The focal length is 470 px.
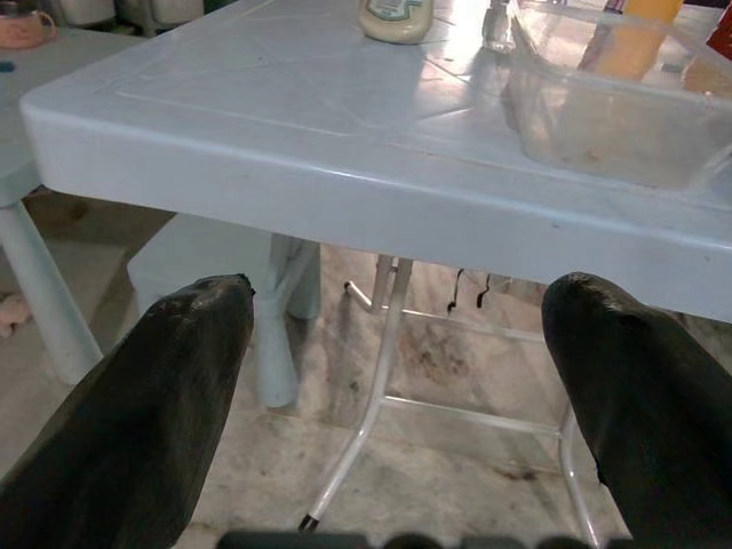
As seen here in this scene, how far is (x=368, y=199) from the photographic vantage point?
0.20 metres

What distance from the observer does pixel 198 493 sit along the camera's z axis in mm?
76

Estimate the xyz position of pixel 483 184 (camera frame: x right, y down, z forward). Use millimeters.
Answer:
(49, -37, 204)

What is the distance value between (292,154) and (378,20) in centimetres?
22.3

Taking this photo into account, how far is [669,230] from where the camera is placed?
0.19m

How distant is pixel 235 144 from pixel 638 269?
181 millimetres

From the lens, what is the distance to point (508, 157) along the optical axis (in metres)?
0.23

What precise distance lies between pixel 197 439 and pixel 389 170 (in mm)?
152

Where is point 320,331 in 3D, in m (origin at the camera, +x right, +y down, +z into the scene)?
(-0.118, 0.147, 1.106)

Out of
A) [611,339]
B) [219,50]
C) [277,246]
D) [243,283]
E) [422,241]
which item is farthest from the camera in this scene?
[277,246]

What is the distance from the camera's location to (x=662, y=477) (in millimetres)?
64

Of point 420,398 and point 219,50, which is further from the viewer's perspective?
point 420,398

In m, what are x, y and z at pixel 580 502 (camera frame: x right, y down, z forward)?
(0.362, 0.404, 0.798)

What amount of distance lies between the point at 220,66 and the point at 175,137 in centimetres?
10.8

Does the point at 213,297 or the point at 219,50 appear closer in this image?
the point at 213,297

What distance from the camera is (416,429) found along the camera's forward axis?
0.95 metres

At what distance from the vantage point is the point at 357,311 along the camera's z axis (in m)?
1.17

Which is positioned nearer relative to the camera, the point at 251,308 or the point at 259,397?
the point at 251,308

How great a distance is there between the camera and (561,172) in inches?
8.94

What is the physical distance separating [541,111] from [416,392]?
0.86m

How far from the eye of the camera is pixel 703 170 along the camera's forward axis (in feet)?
0.74

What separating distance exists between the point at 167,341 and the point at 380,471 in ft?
2.94

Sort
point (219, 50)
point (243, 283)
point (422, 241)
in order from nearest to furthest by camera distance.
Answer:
point (243, 283)
point (422, 241)
point (219, 50)
